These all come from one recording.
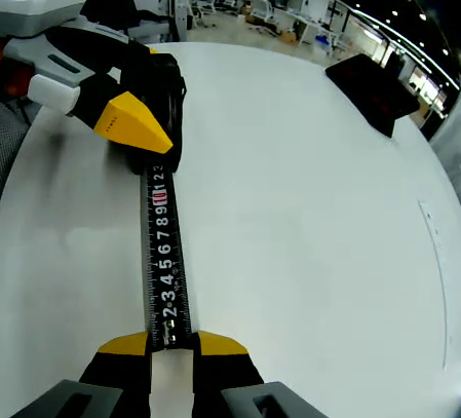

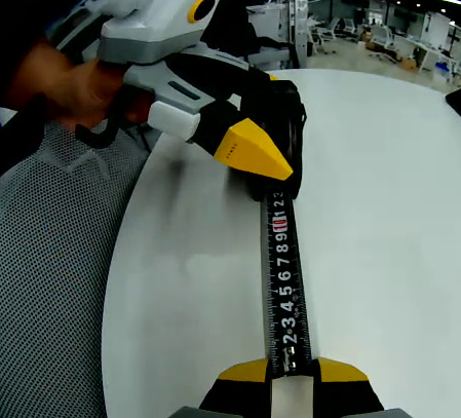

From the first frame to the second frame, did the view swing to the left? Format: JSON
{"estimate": "yes"}

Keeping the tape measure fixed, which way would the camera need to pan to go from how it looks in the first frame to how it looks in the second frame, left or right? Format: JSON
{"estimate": "left"}

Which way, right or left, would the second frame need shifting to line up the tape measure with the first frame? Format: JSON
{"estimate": "left"}

